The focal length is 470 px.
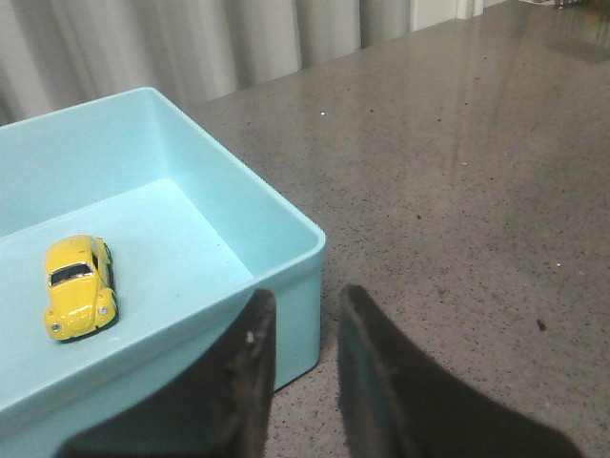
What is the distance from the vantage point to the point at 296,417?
0.279 meters

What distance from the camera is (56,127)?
0.425 m

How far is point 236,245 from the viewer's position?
0.376 metres

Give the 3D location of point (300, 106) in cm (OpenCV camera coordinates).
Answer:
(-0.7, -13.9, 63.1)

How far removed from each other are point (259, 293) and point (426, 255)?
0.296m

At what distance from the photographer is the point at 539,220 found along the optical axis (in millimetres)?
404

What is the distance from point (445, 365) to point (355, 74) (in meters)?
0.503

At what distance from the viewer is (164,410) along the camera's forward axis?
0.061 metres

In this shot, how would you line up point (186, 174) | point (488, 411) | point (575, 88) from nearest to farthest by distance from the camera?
point (488, 411) → point (186, 174) → point (575, 88)

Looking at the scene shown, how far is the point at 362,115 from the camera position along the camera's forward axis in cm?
59.3

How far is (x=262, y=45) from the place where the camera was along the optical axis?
697 millimetres

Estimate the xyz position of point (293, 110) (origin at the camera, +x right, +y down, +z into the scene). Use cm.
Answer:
(-1.7, -13.2, 62.2)

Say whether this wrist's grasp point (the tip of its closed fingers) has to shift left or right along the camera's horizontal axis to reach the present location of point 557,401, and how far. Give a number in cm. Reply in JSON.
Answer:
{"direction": "right", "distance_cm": 14.6}

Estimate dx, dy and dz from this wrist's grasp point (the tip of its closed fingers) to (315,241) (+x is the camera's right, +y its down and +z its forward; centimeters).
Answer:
(0.6, -1.6, 13.9)

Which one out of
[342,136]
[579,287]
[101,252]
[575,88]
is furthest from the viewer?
[575,88]

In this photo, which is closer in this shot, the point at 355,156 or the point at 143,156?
the point at 143,156

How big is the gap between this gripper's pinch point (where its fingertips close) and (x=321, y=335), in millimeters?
214

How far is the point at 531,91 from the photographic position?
1.998 feet

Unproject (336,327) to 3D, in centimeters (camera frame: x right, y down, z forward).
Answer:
(2.2, 8.2, 32.8)

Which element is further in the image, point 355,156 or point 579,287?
point 355,156

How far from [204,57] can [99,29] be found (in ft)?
0.458

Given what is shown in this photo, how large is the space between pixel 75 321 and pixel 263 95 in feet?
1.406

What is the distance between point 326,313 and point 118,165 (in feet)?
0.869

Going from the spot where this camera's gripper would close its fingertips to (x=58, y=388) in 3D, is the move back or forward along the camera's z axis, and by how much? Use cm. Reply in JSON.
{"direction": "forward", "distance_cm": 7.7}

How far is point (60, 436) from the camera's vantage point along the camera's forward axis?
208 mm

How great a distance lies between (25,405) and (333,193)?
319mm

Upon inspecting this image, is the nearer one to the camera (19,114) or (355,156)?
(355,156)
